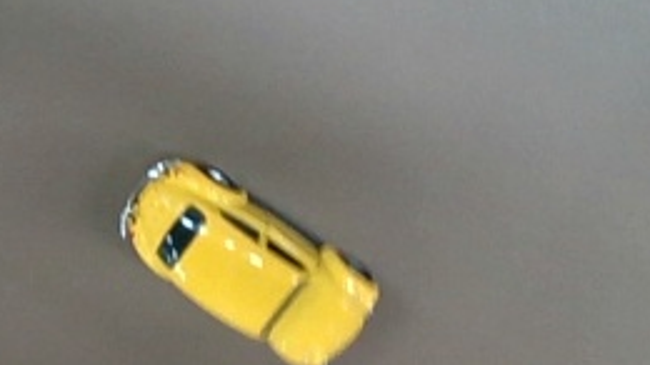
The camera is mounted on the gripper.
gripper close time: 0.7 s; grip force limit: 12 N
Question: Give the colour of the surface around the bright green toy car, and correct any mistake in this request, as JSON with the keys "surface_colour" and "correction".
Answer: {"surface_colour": "grey", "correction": "The toy car is yellow, not bright green."}

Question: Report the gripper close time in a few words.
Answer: 0.7 s

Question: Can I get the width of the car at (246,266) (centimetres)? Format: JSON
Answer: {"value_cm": 4.8}

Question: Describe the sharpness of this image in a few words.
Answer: Soft and somewhat blurry

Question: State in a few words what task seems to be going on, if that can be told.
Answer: Unclear; possibly approaching a toy car

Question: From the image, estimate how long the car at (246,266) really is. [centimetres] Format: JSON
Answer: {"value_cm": 10.5}

